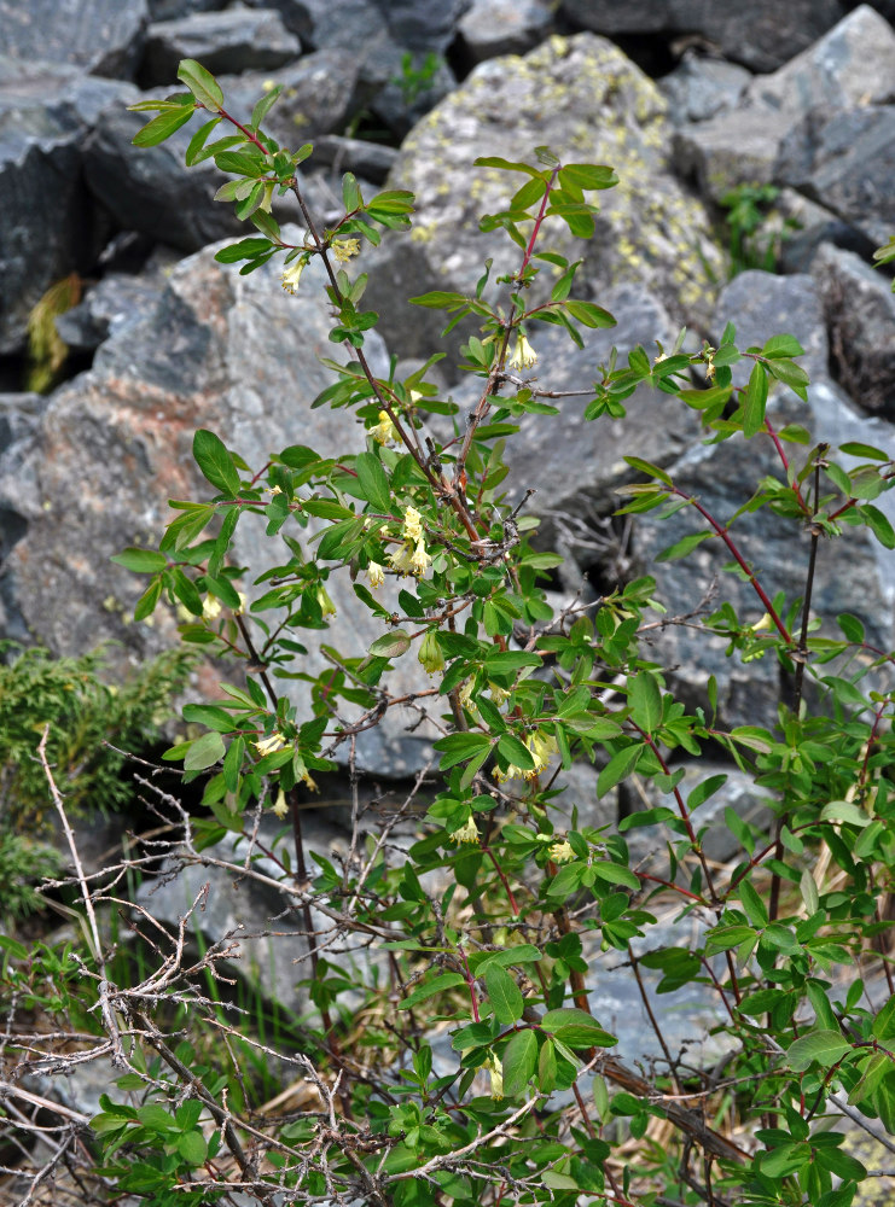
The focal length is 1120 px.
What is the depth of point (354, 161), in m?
4.914
